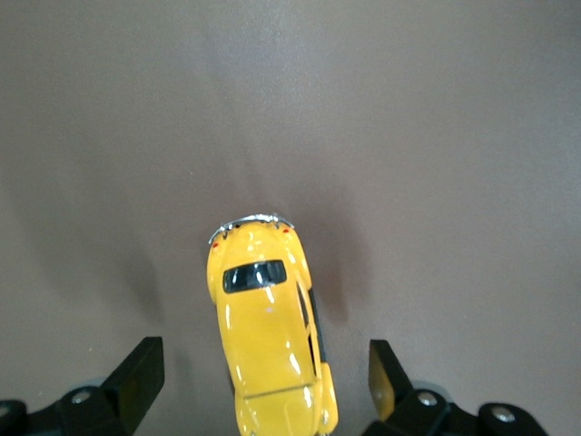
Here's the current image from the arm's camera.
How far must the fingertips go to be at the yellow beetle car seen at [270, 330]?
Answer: It's 1.0 in.
